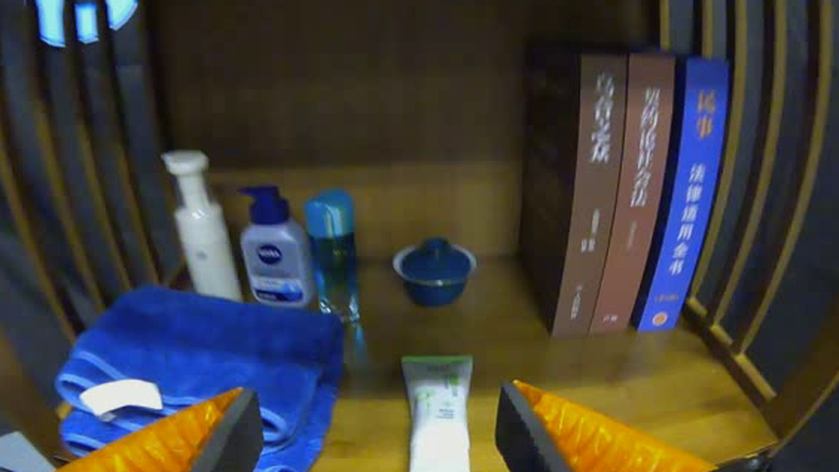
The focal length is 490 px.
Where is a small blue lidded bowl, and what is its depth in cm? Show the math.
Pixel: (436, 271)
Endpoints: (405, 288), (472, 254)
Apparent size = sqrt((472 - 405)**2 + (288 - 254)**2) = 75 px
Actual size ~ 7.0 cm
Distance = focal length * actual size / apparent size = 490 * 7.0 / 75 = 45.7 cm
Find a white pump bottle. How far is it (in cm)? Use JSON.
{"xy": [200, 222], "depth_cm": 39.4}
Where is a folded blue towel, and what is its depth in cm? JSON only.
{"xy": [203, 364], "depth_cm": 29.3}
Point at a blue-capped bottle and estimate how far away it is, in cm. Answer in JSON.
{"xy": [275, 247], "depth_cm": 42.2}
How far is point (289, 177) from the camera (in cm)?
50.6
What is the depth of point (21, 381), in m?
0.238
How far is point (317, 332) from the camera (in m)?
0.333
